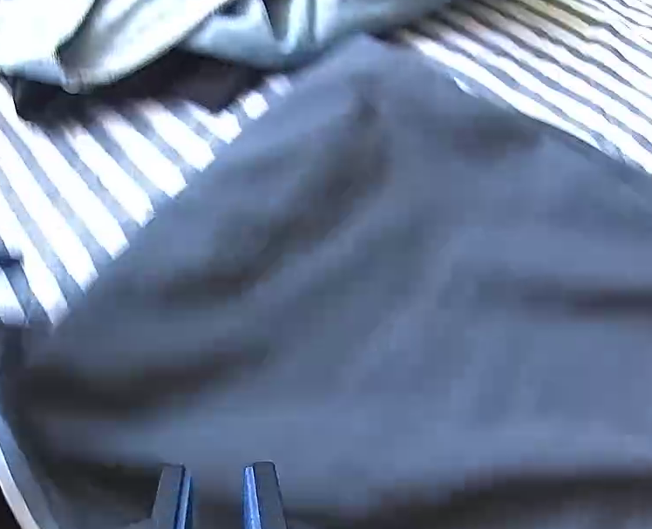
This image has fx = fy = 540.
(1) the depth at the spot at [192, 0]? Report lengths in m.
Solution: around 0.271 m
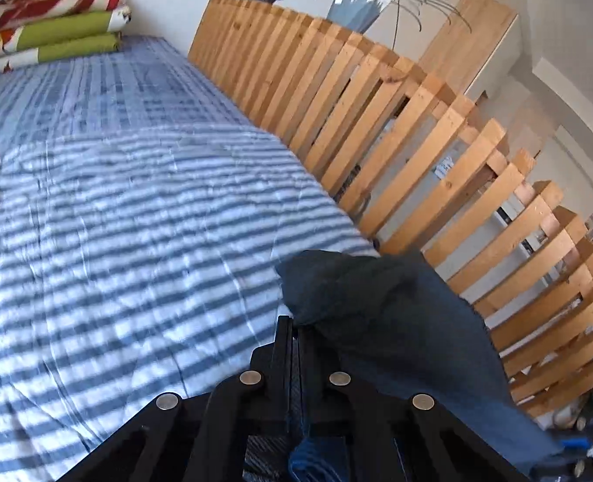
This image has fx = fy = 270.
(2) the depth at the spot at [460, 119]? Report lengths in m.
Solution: around 0.307 m
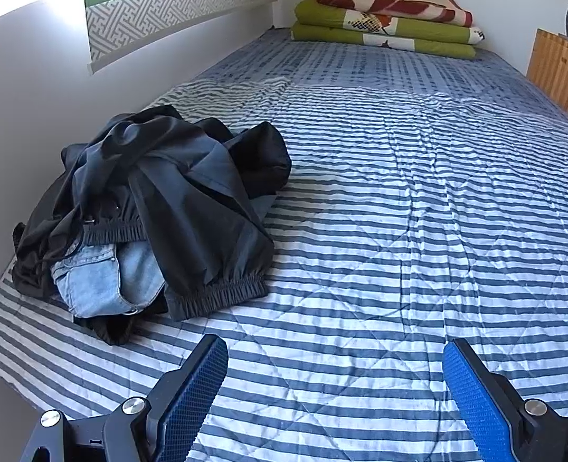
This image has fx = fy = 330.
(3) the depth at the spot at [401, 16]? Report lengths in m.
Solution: around 1.135 m
